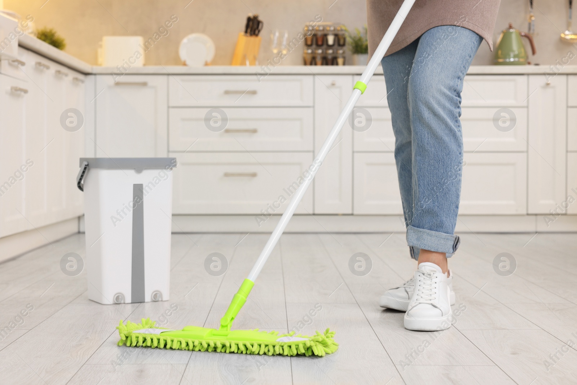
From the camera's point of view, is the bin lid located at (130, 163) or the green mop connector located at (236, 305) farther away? The bin lid is the more distant one.
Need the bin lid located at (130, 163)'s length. 24.0 centimeters or so.
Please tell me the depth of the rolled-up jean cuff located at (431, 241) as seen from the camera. About 176.5 centimeters.
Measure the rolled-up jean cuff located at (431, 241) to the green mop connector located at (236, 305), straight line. Looks like 48.9 centimeters.
